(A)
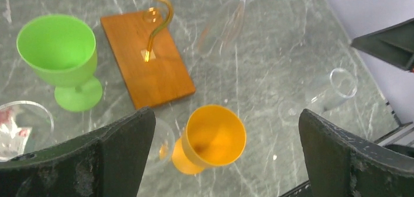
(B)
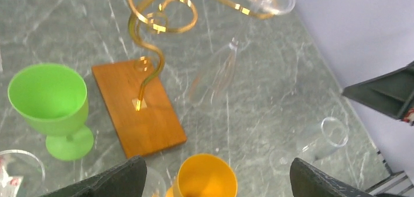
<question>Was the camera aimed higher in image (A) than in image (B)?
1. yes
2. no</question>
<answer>2</answer>
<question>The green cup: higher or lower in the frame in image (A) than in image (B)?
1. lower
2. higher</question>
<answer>2</answer>
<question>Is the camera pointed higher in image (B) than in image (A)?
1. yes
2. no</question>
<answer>1</answer>
